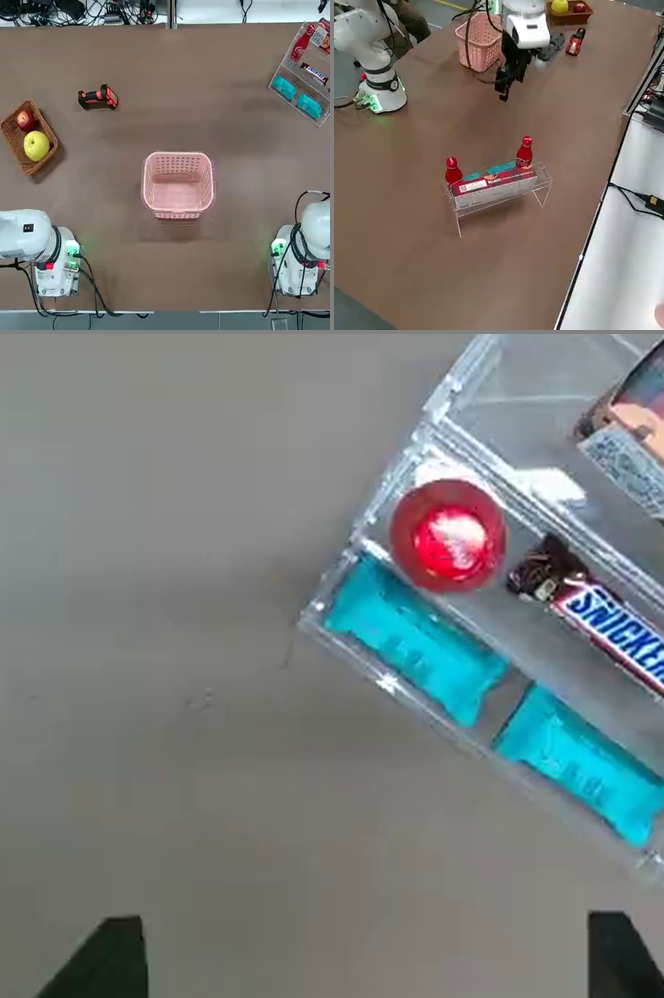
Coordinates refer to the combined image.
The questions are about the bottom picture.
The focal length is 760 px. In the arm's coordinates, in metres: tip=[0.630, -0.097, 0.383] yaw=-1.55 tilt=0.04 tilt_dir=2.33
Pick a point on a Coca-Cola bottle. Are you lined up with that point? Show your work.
Coca-Cola bottle: at (451, 543)
Spot straight below the gripper: (420, 661)
Offset right in the picture: about 0.018 m
Offset up in the picture: about 0.077 m
Picture right, in the arm's axes = (cos(yaw), sin(yaw)) = (cos(-1.55), sin(-1.55)) = (0.021, -1.000)
Picture up, in the arm's axes = (-sin(yaw), cos(yaw)) = (1.000, 0.021)
Move = offset right * picture right + offset up * picture up = 0.018 * (0.021, -1.000) + 0.077 * (1.000, 0.021) = (0.077, -0.016) m
Goal = tip + move = (0.630, -0.097) + (0.077, -0.016) = (0.707, -0.113) m
Distance to move = sqrt(0.077^2 + (-0.016)^2) = 0.079 m
Lined up (within 0.02 m)? 0.079 >= 0.02, so no
